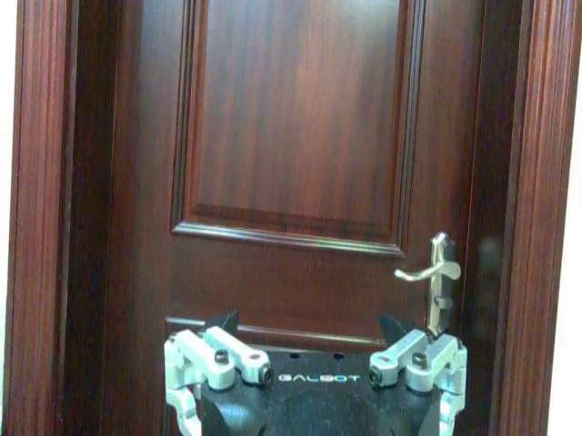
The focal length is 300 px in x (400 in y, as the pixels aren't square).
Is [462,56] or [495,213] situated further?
[462,56]

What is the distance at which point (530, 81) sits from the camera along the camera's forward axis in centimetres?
45.2

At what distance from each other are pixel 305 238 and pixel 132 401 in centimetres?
40.3

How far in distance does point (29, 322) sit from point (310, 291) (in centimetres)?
44.5

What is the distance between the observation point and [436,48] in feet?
1.819

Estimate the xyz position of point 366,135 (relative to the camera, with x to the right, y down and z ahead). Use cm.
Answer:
(13.3, -12.1, 55.7)

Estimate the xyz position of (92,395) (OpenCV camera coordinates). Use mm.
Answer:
(-366, 237, 532)

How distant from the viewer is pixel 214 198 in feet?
1.826

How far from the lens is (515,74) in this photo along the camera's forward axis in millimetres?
472

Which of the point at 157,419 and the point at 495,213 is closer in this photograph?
the point at 495,213

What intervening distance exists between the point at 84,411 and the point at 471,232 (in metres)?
0.733

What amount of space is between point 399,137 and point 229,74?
332 mm

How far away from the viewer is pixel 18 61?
0.435m

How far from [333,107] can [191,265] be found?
0.348 meters

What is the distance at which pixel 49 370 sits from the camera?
1.477ft

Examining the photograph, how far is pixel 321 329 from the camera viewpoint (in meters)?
0.562

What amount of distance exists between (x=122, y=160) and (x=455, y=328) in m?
0.667

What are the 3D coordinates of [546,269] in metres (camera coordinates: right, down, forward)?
(0.378, 0.054, 0.443)

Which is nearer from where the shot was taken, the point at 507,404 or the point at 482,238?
the point at 507,404

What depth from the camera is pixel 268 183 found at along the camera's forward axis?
55.7cm

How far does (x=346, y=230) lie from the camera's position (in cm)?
56.0
